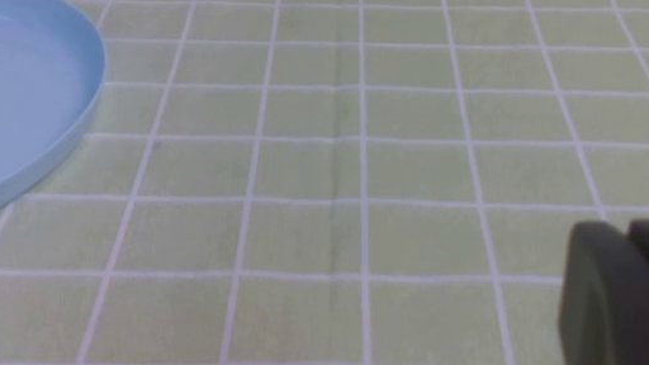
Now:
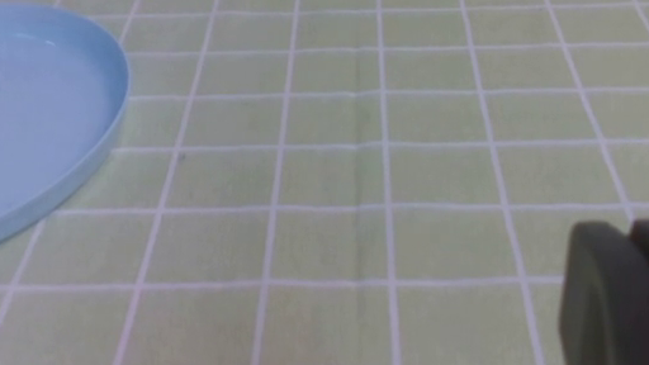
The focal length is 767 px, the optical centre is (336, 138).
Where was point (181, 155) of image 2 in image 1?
[157, 143]
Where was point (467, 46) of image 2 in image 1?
[447, 44]
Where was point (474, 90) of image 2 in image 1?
[453, 89]
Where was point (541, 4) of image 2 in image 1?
[523, 6]
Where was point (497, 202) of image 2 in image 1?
[472, 200]
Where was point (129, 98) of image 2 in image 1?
[105, 83]
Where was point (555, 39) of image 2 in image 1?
[535, 42]
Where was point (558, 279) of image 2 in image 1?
[530, 278]
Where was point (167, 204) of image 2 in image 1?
[140, 192]
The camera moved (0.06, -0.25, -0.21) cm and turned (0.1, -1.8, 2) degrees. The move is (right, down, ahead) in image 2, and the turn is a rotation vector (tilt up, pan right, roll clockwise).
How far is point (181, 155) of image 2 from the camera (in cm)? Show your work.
In image 1: (157, 143)
Lens distortion: small
Without the rotation = (157, 143) rotated by (-0.1, 1.8, -2) degrees = (183, 150)
Parallax in y = 150 − 155 = -5 px, too small to triangulate
Depth by eye ≈ 36.4 cm
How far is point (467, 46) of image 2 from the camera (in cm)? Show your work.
In image 1: (447, 44)
Lens distortion: small
Without the rotation = (447, 44) rotated by (-0.1, 1.8, -2) degrees = (468, 41)
Parallax in y = 41 − 46 = -5 px, too small to triangulate
Depth by eye ≈ 42.6 cm
